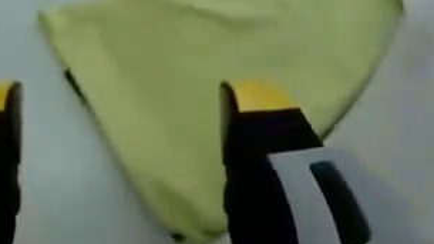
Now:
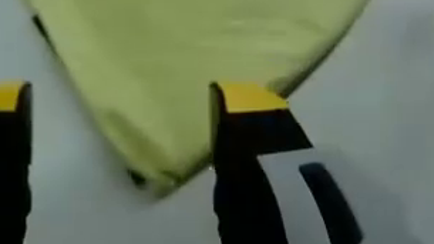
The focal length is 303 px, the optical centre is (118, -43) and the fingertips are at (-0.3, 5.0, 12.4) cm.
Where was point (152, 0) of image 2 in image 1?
[182, 47]
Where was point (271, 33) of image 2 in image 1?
[300, 80]
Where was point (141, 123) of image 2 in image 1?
[180, 185]
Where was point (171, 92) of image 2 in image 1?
[207, 150]
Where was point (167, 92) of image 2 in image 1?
[202, 149]
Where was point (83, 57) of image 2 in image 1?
[118, 115]
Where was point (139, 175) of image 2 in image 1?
[177, 232]
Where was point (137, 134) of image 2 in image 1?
[176, 196]
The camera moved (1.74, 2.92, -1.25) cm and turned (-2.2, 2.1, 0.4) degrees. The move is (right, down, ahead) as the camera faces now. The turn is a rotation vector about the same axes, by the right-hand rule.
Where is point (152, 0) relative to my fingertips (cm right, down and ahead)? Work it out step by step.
In image 1: (182, 47)
Lens distortion: too large to triangulate
Depth ≈ 24.5 cm
Right of the camera = (x - centre x) · depth / focal length = (152 - 118) · 24.5 / 303 = 2.7 cm
Down from the camera = (y - centre y) · depth / focal length = (0 - (-43)) · 24.5 / 303 = 3.5 cm
From the fingertips = (right, down, depth) - fingertips = (2.7, 3.5, 24.5) - (-0.3, 5.0, 12.4) = (3.0, -1.5, 12.1) cm
Is that point where the fingertips would close? no
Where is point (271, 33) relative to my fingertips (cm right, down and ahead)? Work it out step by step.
In image 1: (300, 80)
Lens distortion: too large to triangulate
Depth ≈ 21.8 cm
Right of the camera ≈ 12.4 cm
Down from the camera ≈ 6.2 cm
From the fingertips = (right, down, depth) - fingertips = (12.4, 6.2, 21.8) - (-0.3, 5.0, 12.4) = (12.7, 1.2, 9.4) cm
Is that point where the fingertips would close? no
